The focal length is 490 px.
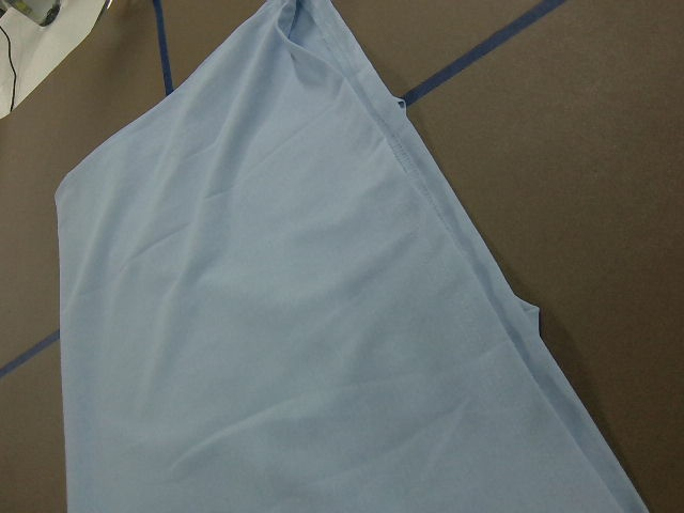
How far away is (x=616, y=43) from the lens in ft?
0.860

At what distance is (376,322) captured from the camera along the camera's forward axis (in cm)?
28.1

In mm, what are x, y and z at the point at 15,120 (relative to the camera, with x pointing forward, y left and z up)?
(669, 445, 183)

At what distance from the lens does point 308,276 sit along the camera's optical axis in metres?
0.318

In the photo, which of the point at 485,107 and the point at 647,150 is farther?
the point at 485,107

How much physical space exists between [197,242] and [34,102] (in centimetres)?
44.5

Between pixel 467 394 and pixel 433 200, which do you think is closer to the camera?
pixel 467 394

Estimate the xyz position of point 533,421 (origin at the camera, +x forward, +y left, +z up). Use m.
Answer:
(0.223, -0.086, -0.075)

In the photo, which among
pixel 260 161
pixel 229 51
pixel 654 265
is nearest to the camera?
pixel 654 265

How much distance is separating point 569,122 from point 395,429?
0.608ft

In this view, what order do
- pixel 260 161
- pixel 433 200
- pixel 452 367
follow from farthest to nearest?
pixel 260 161, pixel 433 200, pixel 452 367

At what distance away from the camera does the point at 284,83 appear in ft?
1.300

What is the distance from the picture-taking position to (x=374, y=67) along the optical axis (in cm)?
35.0

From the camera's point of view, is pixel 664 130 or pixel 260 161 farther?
pixel 260 161

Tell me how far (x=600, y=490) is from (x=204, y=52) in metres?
0.465

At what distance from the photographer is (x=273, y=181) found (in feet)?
1.194

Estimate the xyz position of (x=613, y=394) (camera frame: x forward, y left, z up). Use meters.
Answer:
(0.212, -0.116, -0.060)

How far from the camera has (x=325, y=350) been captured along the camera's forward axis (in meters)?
0.293

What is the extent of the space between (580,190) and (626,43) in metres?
0.086

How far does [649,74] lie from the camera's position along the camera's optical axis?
24.8cm

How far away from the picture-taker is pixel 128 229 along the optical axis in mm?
443

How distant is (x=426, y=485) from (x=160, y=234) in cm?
29.2

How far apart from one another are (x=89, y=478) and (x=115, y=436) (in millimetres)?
37
